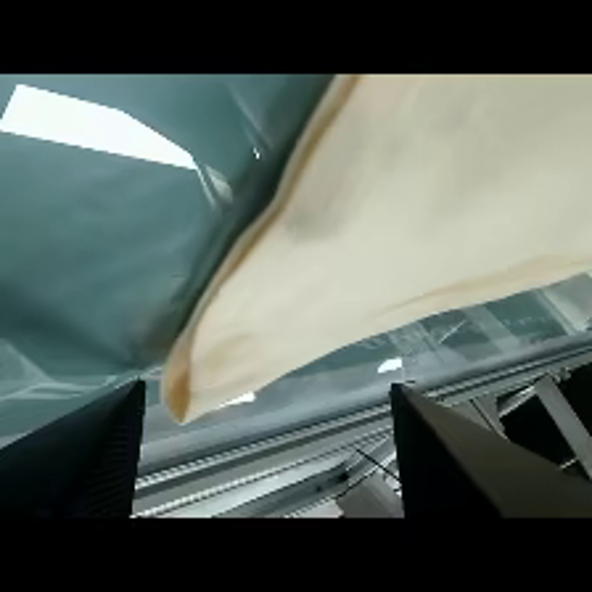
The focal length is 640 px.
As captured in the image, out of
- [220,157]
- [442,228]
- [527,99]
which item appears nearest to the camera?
[220,157]

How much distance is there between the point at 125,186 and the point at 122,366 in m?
0.073

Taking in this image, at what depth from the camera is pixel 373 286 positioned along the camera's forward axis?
0.224 m

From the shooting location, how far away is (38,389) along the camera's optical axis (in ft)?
0.554

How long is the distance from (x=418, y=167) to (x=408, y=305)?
0.329 feet

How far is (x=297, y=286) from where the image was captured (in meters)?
0.193

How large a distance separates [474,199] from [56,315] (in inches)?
5.23

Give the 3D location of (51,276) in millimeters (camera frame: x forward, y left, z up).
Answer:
(134, 47, 6)

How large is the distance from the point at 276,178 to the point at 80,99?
0.054 metres

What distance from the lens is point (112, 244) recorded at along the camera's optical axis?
0.135 metres

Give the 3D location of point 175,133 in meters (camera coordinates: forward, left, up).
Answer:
(0.118, 0.019, 0.032)

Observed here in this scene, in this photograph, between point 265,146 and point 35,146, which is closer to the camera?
point 35,146

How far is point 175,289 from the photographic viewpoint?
0.163 meters

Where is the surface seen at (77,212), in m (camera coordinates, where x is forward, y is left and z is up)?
(0.122, 0.038, 0.018)

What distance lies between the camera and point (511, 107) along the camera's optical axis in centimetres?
16.7

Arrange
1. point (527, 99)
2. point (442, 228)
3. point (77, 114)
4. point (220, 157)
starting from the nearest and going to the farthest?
1. point (77, 114)
2. point (220, 157)
3. point (527, 99)
4. point (442, 228)

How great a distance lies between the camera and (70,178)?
0.375 feet

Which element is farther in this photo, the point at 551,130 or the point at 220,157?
the point at 551,130

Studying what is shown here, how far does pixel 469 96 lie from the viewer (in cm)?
15.2

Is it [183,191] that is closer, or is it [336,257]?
[183,191]

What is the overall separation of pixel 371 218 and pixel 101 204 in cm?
8.2

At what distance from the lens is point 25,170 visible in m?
0.108

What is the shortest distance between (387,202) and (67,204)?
9.1 cm
